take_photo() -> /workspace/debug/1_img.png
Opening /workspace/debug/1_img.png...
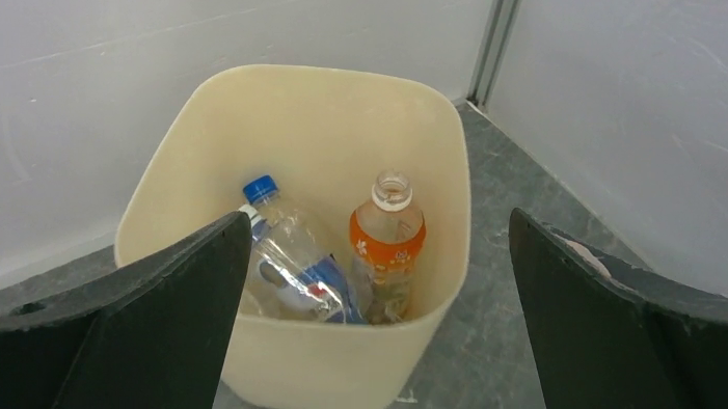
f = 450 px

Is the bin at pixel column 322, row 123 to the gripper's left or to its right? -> left
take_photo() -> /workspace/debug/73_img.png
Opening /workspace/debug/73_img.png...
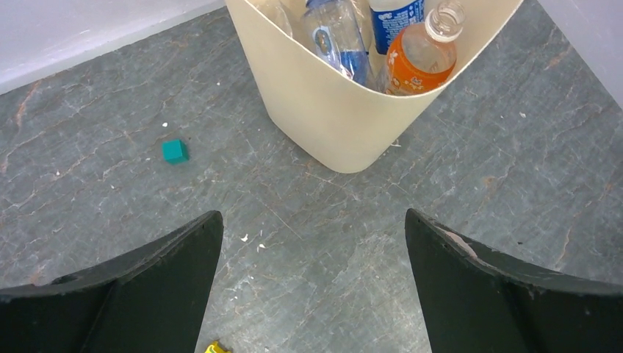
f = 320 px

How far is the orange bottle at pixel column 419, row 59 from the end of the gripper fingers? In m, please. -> 0.21 m
